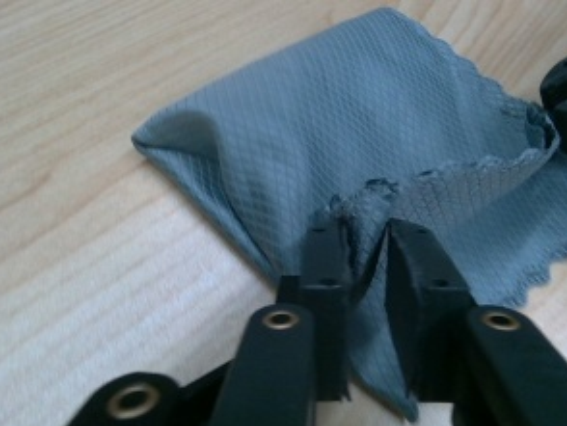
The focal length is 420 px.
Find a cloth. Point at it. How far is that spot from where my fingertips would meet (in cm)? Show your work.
Where the fingertips would meet: at (359, 259), depth ≈ 11.4 cm
Cloth: at (359, 130), depth ≈ 12.8 cm
Forward = object depth − fingertip depth = 12.8 − 11.4 = 1.4 cm
Right of the fingertips ≈ 0.1 cm
Down from the fingertips ≈ -3.9 cm
Straight-line distance = √(forward² + right² + down²) = √(1.4² + 0.1² + (-3.9)²) = 4.1 cm
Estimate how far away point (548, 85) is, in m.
0.140
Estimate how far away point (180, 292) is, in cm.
11.6
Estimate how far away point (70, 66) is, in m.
0.152
